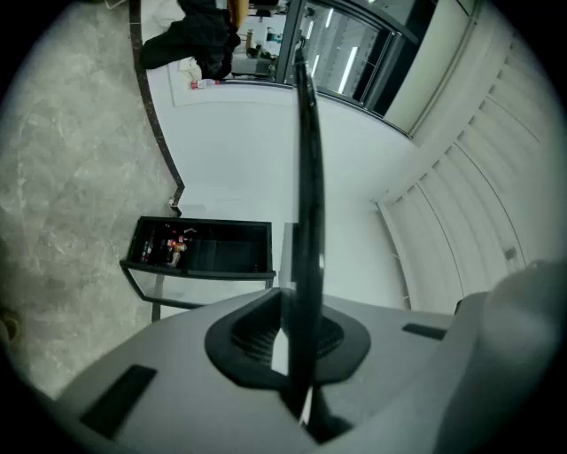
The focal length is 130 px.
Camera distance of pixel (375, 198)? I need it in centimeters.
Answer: 171.9 cm
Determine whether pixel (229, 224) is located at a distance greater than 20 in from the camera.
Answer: yes
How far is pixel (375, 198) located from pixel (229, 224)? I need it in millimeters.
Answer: 1947 mm
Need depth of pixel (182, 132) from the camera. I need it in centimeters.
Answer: 80.2 cm
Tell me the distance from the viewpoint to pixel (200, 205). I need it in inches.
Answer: 49.6 in
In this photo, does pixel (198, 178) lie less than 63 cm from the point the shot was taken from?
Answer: no
